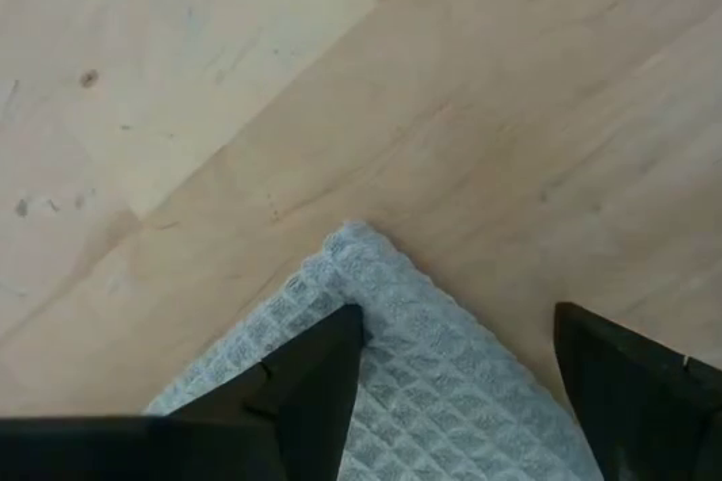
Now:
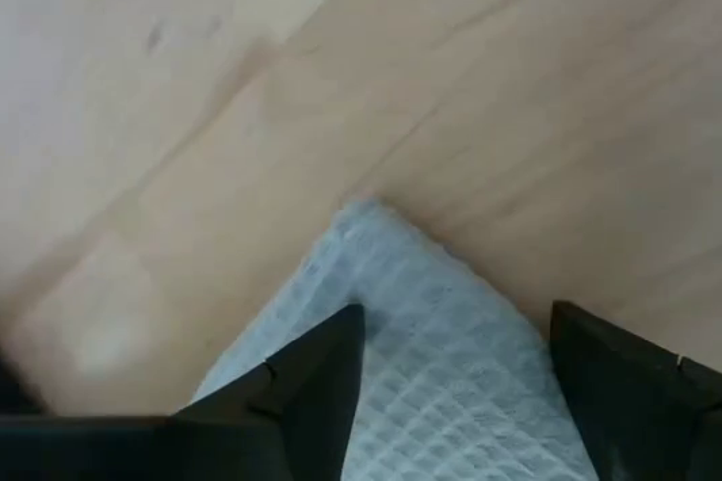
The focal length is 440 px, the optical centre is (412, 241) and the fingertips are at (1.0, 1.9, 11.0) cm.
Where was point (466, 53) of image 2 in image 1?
[302, 228]
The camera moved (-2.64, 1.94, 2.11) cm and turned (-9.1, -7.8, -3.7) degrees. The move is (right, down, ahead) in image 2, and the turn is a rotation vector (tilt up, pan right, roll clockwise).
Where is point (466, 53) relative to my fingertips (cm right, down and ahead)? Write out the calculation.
In image 1: (302, 228)
Lens distortion: small
With the camera's turn undone = (302, 228) rotated by (9.1, 7.8, 3.7) degrees = (366, 153)
Shift in x = 366 - 466 = -100 px
Pixels from centre = 366 - 412 = -46 px
Depth = (focal length × move right - pixels from centre × move ahead) / shift = (440 × (-2.64) - (-46) × 2.11) / (-100) = (-1161.6 - (-97.06)) / (-100) = -1064.54 / (-100) = 10.6 cm
Right of the camera = (x - centre x) × depth / focal length = (466 - 412) × 10.6 / 440 = 1.3 cm
Down from the camera = (y - centre y) × depth / focal length = (53 - 241) × 10.6 / 440 = -4.5 cm
Offset = (right, down, depth) - fingertips = (1.3, -4.5, 10.6) - (1.0, 1.9, 11.0) = (0.3, -6.4, -0.4) cm
Between the fingers? no
